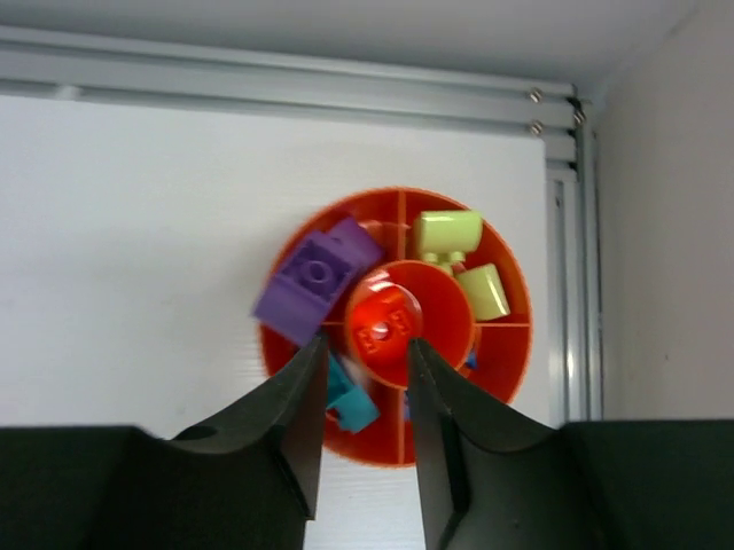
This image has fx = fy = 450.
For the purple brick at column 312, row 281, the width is 0.031 meters.
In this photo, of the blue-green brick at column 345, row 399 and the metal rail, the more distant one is the metal rail.
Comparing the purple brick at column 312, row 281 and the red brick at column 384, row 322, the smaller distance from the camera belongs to the purple brick.
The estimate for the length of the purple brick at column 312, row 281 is 0.057 meters.
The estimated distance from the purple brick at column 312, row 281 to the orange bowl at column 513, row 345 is 0.124 meters.
